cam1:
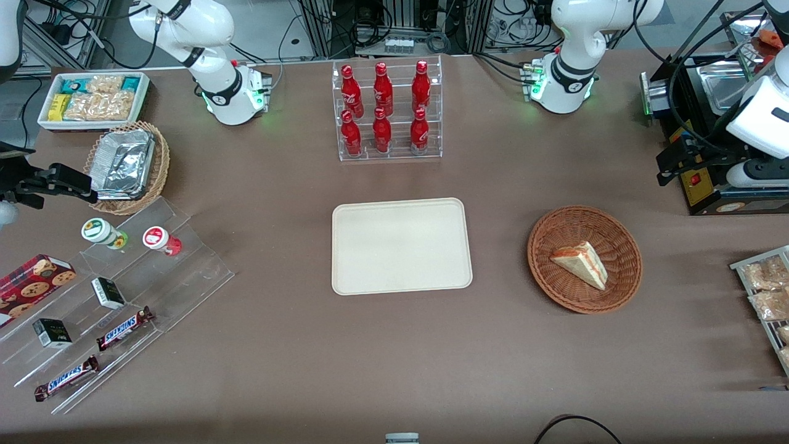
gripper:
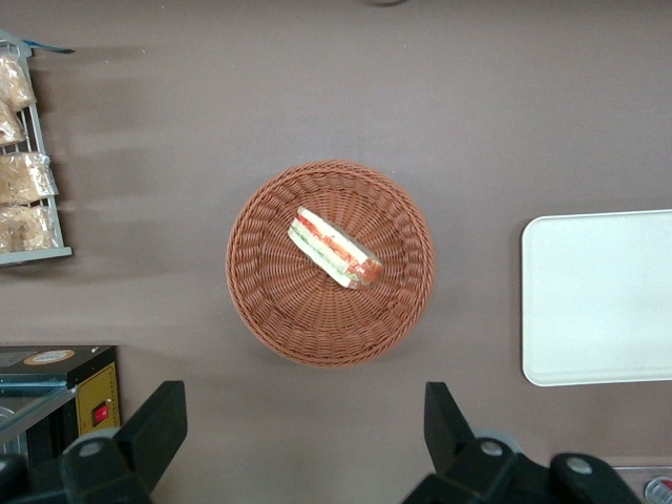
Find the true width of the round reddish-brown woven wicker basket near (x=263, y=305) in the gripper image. 0.293 m
